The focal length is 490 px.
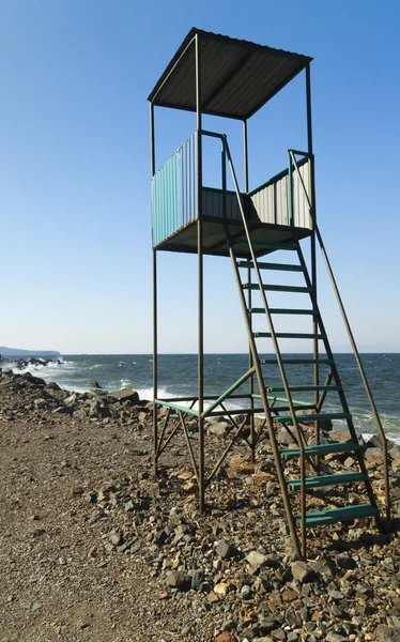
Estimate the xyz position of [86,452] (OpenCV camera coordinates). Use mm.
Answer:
(-2318, 2666, 9992)

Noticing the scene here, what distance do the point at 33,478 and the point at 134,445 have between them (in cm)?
292

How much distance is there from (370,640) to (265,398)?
2350mm

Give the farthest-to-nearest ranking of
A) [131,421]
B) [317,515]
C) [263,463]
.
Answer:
[131,421] > [263,463] > [317,515]

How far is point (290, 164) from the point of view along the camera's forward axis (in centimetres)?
739

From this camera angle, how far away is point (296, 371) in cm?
6862

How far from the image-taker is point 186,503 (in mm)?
6613

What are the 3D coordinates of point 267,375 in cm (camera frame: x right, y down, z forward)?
(750, 596, 5422)

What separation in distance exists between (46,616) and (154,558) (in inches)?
50.3

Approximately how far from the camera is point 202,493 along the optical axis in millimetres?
6270

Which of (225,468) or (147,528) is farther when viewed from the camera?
(225,468)

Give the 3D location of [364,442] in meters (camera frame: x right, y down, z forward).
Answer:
(4.44, 3.28, 13.28)

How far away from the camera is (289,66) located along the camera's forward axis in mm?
7406

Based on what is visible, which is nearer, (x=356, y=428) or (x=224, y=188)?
(x=224, y=188)

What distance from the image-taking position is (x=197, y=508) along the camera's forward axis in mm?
6391

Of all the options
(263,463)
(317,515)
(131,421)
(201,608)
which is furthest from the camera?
(131,421)

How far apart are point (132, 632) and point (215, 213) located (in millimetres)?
6600

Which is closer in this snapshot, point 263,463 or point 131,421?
point 263,463

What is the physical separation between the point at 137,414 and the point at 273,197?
31.9ft

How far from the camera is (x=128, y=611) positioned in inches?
169

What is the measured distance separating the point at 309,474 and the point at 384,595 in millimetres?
3602

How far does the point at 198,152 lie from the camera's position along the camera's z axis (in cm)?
661

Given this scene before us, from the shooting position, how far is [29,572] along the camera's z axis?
16.4 feet
